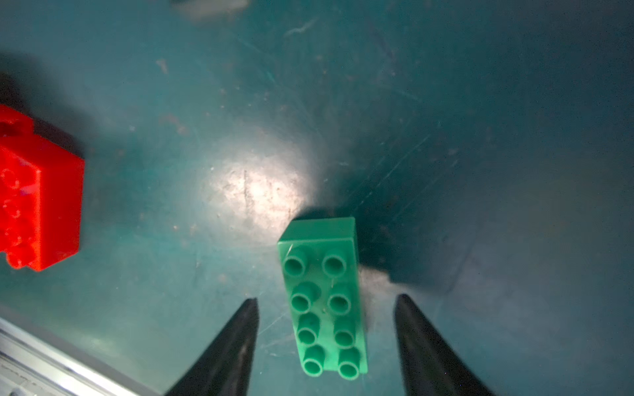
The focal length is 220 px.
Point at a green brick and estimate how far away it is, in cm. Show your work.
Position in the image: (324, 309)
Edge pixels: (314, 219), (328, 370)
Span in pixels = √((328 − 314)² + (370 − 219)²) = 152 px
True span ≈ 6.6 cm
Distance from the camera = focal length × true span ÷ span in pixels = 220 × 6.6 ÷ 152 = 9.6 cm
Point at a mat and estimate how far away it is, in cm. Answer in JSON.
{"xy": [480, 137], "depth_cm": 8.5}
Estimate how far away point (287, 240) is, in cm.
9.2
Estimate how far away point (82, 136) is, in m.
0.120
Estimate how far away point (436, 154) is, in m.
0.090
